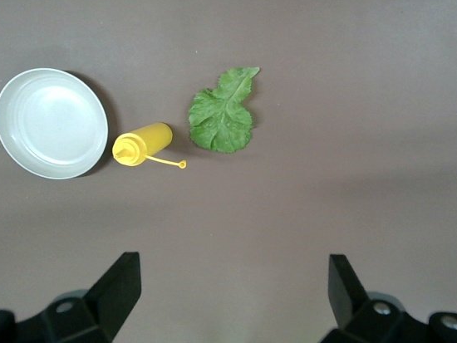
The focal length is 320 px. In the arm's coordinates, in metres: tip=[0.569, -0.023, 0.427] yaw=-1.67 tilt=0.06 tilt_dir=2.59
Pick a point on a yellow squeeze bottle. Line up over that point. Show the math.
Yellow squeeze bottle: at (137, 145)
Where the gripper would land: (256, 137)
Offset right in the image ≈ -0.162 m
Offset up in the image ≈ 0.012 m (measured in the arm's xy plane; from this camera angle, the point appears below the landing spot)
Image right, in the arm's axes = (cos(yaw), sin(yaw)) = (cos(-1.67), sin(-1.67)) = (-0.099, -0.995)
Image up, in the arm's axes = (-sin(yaw), cos(yaw)) = (0.995, -0.099)
Move = offset right · image right + offset up · image up = -0.162 · (-0.099, -0.995) + 0.012 · (0.995, -0.099) = (0.028, 0.160) m
Target = tip + move = (0.569, -0.023) + (0.028, 0.160) = (0.597, 0.137) m
Distance to move = √(0.028² + 0.160²) = 0.162 m
Lined up before the move (within 0.02 m)? 0.162 ≥ 0.02, so no
